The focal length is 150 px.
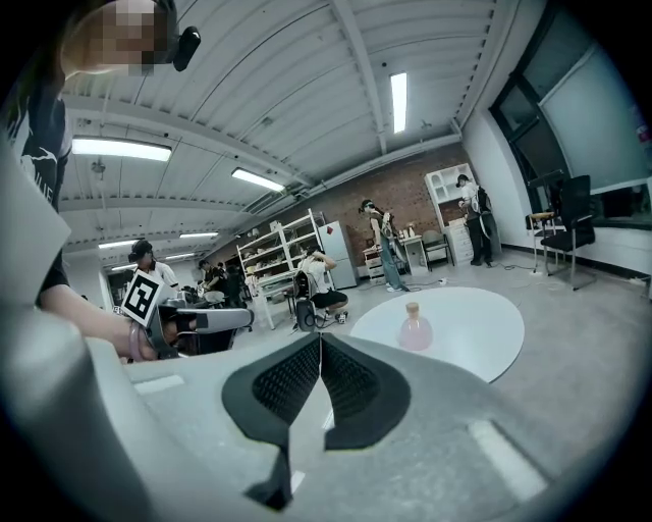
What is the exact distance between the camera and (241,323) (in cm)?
20.5

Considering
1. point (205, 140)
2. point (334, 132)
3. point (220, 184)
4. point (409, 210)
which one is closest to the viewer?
point (205, 140)

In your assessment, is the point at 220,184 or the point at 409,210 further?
the point at 409,210

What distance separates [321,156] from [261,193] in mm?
1779

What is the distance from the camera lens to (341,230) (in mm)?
3276

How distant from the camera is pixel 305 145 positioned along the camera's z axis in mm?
2389

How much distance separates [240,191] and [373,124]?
10.119 feet

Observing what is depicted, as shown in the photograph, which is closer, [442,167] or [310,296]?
[310,296]

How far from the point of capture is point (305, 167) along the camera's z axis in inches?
123.39

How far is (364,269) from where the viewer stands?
3691 mm

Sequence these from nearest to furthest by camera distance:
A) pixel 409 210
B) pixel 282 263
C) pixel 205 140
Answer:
pixel 205 140 < pixel 409 210 < pixel 282 263

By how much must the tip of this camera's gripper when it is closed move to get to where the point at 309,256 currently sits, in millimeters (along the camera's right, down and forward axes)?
(-202, -59, 2013)

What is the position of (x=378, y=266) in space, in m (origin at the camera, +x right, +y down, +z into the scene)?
(1.052, 0.189, 2.891)

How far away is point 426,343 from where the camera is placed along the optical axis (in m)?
0.287

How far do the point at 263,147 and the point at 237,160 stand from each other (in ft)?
1.614

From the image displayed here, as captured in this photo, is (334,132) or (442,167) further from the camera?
(442,167)

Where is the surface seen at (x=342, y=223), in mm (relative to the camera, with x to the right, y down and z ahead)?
(427, -762, 3482)

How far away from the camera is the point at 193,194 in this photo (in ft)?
8.136

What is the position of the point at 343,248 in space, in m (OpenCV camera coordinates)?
(0.416, -0.184, 3.250)

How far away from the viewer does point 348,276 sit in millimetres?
3283

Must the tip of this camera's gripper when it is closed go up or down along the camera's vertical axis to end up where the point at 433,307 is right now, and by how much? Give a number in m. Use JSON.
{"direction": "down", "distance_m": 0.113}

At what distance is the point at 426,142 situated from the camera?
2394 mm

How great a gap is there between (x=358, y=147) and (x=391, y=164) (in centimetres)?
92.5

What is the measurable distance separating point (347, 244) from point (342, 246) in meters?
0.235

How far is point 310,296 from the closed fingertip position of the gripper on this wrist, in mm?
1879

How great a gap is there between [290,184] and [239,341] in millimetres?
3564

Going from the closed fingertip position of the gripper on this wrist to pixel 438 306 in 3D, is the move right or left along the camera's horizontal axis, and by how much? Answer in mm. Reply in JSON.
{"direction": "right", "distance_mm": 380}
